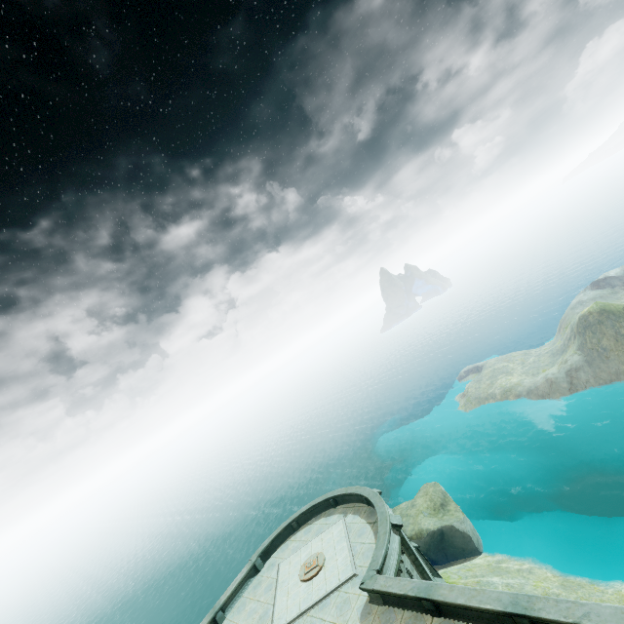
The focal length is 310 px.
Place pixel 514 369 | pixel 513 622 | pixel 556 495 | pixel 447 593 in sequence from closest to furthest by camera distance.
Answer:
1. pixel 513 622
2. pixel 447 593
3. pixel 556 495
4. pixel 514 369

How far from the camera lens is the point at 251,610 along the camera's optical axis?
65.0 feet

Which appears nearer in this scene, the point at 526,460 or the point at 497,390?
the point at 526,460

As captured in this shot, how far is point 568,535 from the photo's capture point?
2475 cm

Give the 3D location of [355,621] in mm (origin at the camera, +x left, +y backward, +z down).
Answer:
(-2051, -14750, 14635)

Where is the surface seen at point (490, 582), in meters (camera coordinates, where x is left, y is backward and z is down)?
(-12.30, -21.45, 18.60)

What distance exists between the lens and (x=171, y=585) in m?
70.4

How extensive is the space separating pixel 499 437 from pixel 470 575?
23.3 m

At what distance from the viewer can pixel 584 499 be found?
30.5m

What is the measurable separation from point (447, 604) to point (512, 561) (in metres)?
17.1

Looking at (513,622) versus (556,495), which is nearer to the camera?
(513,622)

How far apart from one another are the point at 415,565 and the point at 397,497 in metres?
28.6

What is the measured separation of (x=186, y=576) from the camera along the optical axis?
68.1 metres

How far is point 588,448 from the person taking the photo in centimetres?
3281

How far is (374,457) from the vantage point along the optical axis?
2451 inches

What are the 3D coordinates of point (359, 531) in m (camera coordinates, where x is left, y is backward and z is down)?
(-3.09, -20.41, 14.38)

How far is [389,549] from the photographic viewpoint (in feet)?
55.6

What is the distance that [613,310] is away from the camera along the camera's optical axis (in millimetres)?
36062

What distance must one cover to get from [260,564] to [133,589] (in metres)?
85.2

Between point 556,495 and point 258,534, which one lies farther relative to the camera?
point 258,534

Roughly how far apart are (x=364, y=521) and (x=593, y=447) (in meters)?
28.2

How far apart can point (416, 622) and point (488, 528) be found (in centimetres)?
2093

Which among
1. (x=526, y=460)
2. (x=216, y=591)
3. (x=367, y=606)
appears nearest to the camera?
(x=367, y=606)
